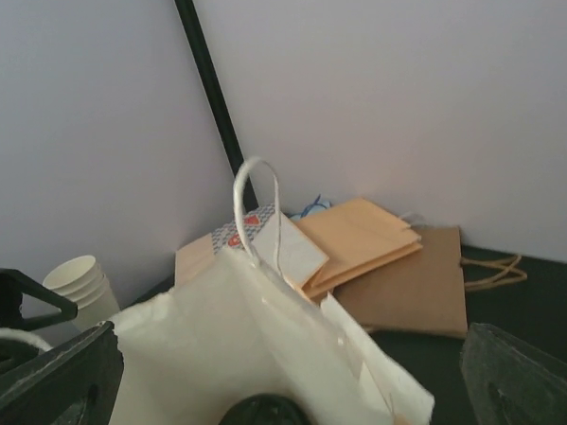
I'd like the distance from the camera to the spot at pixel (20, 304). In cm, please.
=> 36.5
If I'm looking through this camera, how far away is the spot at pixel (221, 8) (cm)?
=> 79.1
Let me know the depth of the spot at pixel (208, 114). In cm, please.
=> 94.5
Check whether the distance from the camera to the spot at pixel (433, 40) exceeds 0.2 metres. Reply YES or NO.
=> YES
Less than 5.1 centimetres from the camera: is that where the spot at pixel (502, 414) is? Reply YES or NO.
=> NO
